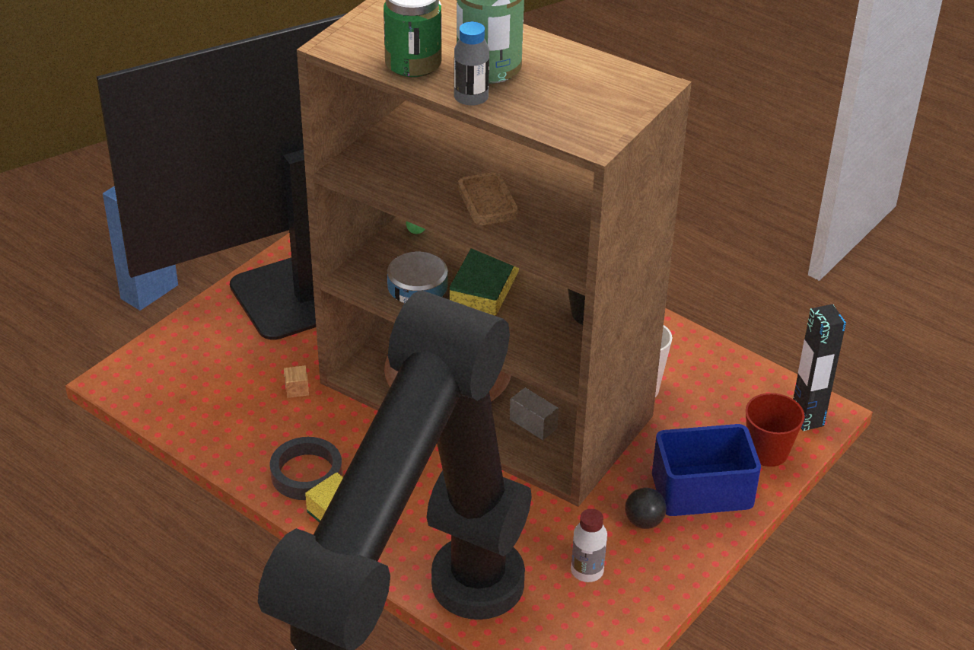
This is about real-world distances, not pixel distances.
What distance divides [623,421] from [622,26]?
9.172 ft

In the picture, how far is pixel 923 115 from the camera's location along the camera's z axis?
4.586 m

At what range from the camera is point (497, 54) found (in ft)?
6.589

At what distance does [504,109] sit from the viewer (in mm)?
1999

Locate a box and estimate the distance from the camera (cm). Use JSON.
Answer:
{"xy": [819, 364], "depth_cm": 233.0}

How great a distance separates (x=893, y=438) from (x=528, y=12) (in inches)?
76.92

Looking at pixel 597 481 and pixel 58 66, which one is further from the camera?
pixel 58 66

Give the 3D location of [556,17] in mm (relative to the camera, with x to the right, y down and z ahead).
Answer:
(209, -923, 4947)

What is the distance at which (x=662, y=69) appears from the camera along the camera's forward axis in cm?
474.1

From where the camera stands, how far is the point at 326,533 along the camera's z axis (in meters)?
1.684

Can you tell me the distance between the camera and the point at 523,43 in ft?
6.931

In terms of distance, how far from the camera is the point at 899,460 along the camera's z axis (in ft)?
11.734

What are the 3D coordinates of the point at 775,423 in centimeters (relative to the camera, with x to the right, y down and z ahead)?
(41.8, 14.3, 238.5)

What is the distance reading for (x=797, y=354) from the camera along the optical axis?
3.831 metres

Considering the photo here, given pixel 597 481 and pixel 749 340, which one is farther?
pixel 749 340

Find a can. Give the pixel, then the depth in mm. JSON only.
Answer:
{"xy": [416, 275], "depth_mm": 2298}

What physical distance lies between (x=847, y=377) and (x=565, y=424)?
5.071ft

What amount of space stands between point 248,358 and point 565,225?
2.058 ft

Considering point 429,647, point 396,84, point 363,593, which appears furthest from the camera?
point 429,647
